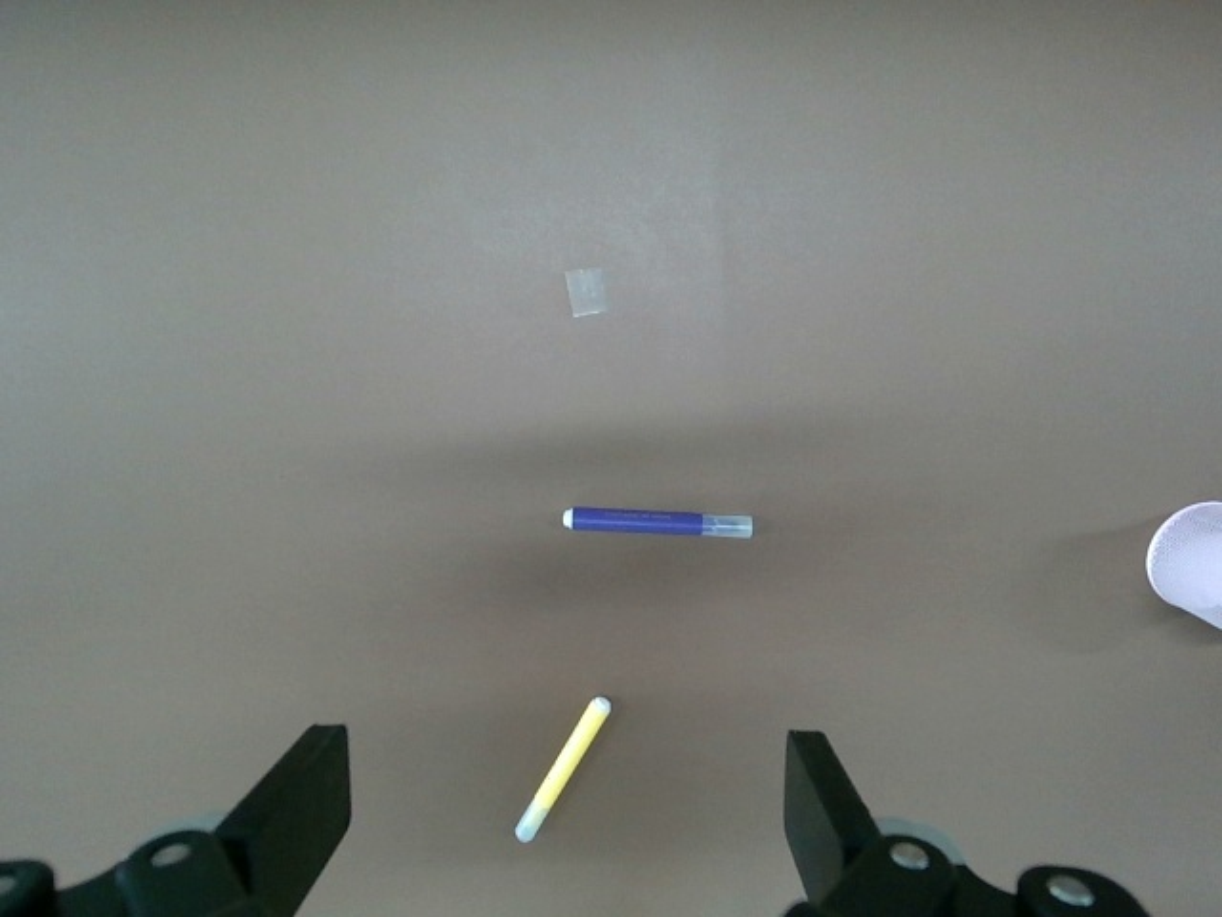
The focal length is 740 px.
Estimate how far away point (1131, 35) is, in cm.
45.7
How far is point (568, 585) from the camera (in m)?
0.537
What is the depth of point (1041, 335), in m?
0.495
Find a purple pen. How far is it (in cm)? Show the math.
Position in the image: (583, 516)
Opposite edges: (563, 517), (750, 527)
Apparent size = sqrt((750 - 563)^2 + (527 - 517)^2) = 187 px
Physical size ≈ 13.2 cm
Depth = focal length * physical size / apparent size = 740 * 13.2 / 187 = 52.2 cm
